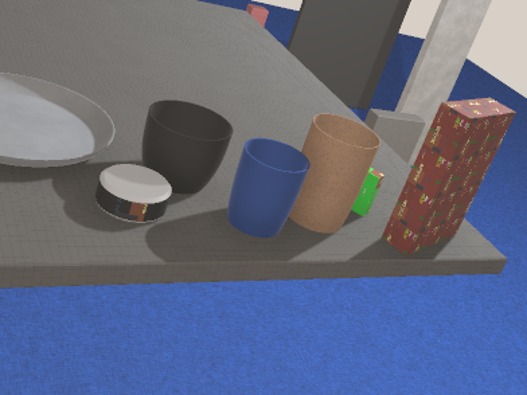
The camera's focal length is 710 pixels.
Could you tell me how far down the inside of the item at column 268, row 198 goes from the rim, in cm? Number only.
9.5
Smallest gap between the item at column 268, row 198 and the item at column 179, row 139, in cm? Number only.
2.9
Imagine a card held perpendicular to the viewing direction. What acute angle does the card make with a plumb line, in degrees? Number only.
27
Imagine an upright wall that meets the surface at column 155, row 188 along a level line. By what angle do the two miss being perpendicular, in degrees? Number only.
0
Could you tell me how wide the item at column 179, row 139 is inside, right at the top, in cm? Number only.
10.7
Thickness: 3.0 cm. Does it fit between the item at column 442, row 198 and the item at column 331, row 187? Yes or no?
yes
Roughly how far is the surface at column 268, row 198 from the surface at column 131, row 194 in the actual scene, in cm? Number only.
16.1
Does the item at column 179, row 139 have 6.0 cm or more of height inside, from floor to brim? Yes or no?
yes
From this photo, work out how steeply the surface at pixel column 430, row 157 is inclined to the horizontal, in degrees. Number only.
90
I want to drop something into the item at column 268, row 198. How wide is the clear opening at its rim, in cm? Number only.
8.1
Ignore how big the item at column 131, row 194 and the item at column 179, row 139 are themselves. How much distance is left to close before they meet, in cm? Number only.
1.2
